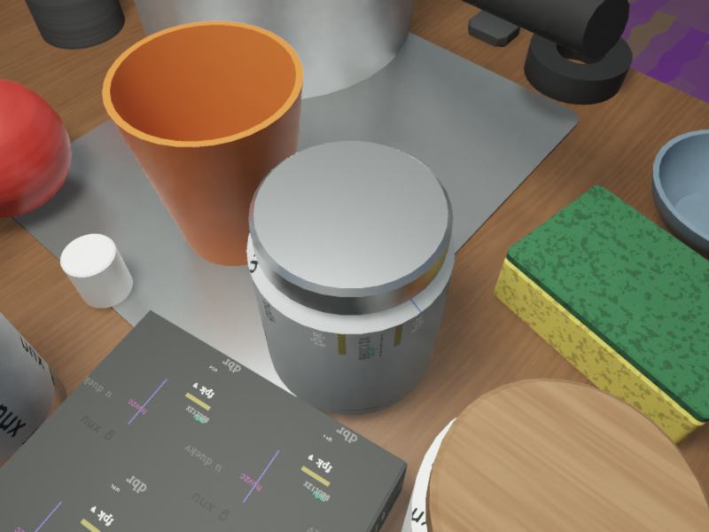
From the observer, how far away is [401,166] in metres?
0.22

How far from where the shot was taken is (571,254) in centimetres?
27.6

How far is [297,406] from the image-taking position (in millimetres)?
232

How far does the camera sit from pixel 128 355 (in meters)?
0.24

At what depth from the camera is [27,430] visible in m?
0.24

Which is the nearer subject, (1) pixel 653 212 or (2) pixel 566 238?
(2) pixel 566 238

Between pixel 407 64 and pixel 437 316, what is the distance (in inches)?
9.55

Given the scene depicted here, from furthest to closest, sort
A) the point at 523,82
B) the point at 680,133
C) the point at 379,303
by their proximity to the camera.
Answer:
1. the point at 523,82
2. the point at 680,133
3. the point at 379,303

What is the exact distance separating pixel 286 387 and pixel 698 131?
262 mm

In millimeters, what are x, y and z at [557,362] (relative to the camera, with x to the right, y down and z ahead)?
(96, 45, 285)

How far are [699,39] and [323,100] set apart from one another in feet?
4.99

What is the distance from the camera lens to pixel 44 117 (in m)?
0.31

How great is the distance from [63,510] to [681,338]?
0.808 feet

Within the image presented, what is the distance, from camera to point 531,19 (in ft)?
0.72

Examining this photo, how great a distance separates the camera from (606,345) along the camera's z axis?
0.26 metres

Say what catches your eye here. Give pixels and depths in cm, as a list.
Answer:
- cylinder (97, 270): 27.7 cm
- plug (492, 29): 42.6 cm

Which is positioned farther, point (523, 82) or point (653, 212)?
point (523, 82)

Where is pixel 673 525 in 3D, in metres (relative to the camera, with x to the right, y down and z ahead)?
(0.080, 0.065, 0.152)
